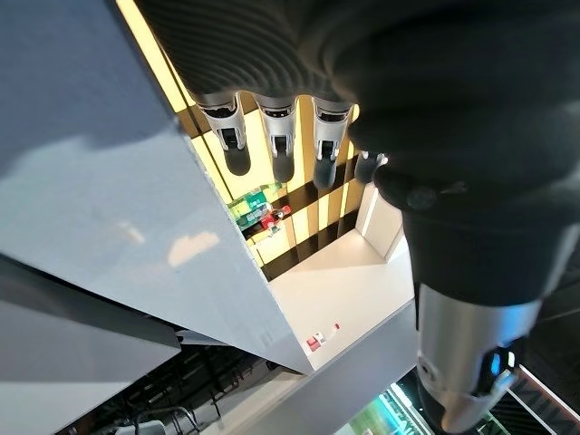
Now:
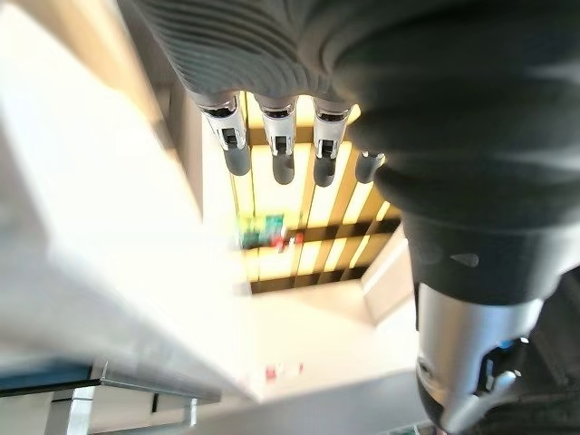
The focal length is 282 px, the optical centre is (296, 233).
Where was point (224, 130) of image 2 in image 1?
on the gripper
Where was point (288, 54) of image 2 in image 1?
on the gripper
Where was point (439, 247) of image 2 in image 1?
on the gripper
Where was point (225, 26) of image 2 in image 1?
on the gripper
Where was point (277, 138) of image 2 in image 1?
on the gripper
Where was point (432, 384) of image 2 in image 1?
on the gripper
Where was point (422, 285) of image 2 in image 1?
on the gripper
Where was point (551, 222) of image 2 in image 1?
on the gripper
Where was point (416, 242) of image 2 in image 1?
on the gripper
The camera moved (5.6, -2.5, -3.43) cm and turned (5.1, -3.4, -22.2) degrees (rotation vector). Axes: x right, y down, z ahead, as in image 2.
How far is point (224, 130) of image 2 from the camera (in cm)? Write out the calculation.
Match in image 1: it moves with the camera, so can't triangulate
Depth ≈ 15.5 cm
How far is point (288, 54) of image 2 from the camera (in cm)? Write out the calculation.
Match in image 1: it moves with the camera, so can't triangulate
Depth ≈ 6.7 cm
